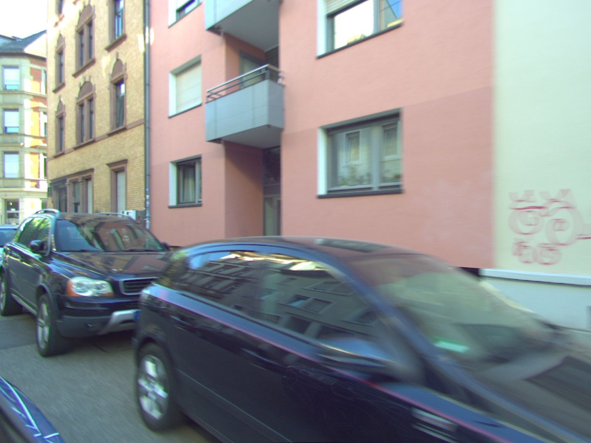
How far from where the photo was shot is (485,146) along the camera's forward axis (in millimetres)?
5053

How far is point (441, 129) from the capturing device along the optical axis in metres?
5.56

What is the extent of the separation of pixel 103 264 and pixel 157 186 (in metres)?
7.97

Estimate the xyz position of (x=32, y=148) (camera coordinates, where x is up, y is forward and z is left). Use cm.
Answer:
(589, 3159, 2167)

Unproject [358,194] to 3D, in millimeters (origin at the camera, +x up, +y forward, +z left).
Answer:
(477, 6614, -1146)

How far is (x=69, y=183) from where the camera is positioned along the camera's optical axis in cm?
1829

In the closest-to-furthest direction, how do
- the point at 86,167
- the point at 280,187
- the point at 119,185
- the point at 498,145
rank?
the point at 498,145 → the point at 280,187 → the point at 119,185 → the point at 86,167

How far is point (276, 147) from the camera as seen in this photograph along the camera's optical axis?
10.1m

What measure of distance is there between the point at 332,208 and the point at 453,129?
2587 millimetres

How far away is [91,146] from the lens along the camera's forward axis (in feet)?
53.7

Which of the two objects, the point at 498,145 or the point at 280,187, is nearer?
the point at 498,145

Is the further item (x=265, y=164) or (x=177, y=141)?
(x=177, y=141)

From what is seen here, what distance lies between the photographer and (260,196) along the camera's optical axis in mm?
10279

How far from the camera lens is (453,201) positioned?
5429mm

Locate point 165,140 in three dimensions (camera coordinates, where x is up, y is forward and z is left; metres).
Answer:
(2.47, 11.80, 4.07)

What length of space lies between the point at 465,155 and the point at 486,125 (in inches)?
18.8

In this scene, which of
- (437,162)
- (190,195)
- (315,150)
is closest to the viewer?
(437,162)

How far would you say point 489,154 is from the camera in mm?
5091

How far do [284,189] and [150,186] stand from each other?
6.32 meters

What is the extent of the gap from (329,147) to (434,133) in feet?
7.77

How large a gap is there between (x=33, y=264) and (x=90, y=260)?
101 cm

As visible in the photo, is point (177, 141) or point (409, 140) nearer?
point (409, 140)

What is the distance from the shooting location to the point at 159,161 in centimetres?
1200
